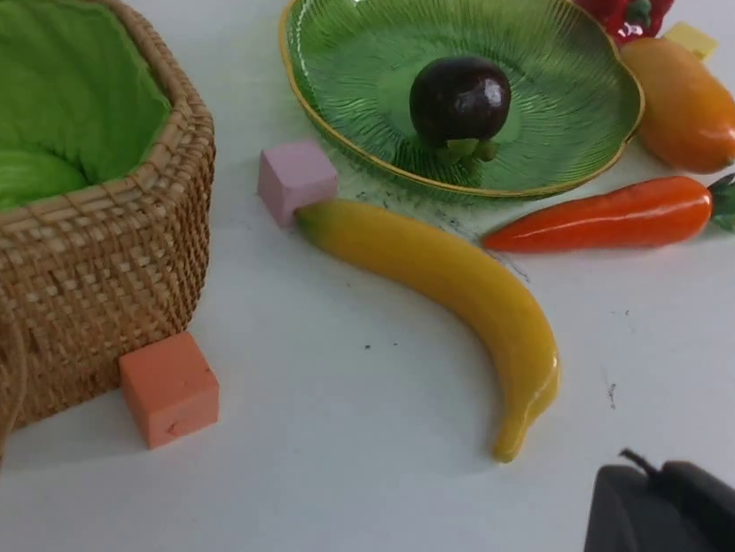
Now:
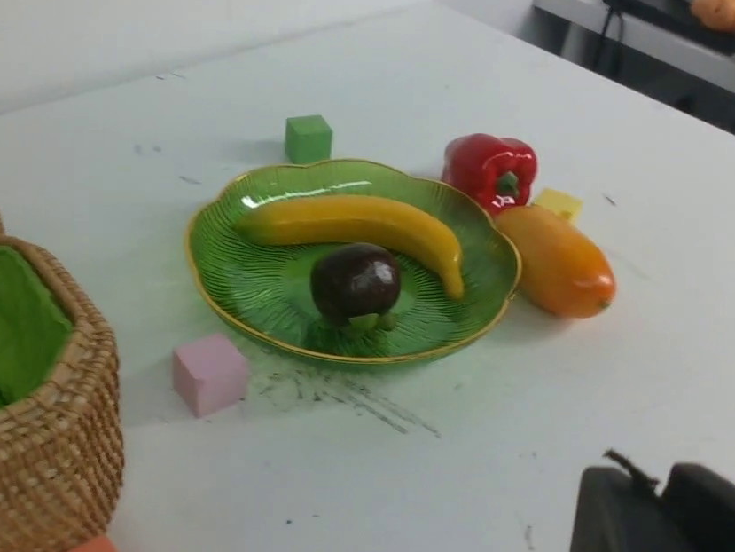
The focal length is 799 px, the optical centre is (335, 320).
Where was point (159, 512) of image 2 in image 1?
[236, 317]
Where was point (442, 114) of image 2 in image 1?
out of view
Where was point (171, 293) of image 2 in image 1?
[259, 89]
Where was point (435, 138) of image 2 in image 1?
out of view
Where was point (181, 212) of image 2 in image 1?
out of view
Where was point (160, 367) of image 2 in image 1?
[246, 169]
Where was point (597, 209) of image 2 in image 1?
[729, 56]
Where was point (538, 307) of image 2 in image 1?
[652, 155]
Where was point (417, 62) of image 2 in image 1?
out of view
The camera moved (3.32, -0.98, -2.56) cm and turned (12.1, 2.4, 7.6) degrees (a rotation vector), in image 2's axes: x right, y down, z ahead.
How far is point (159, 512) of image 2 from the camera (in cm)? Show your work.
In image 1: (236, 317)
Lens distortion: small
Corrected for the turn = (236, 317) rotated by (-12.1, -2.4, -7.6) degrees = (211, 504)
Disparity in x = 211 - 159 = 52 px
Pixels from centre = 211 - 335 = -124 px
Depth = (focal length * move right - pixels from centre * move ahead) / disparity = (799 * 3.32 - (-124) * (-2.56)) / 52 = (2652.68 - 317.44) / 52 = 2335.24 / 52 = 44.9 cm
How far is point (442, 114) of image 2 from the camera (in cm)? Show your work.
In image 1: out of view, so can't triangulate
Depth by eye ~ 84.6 cm
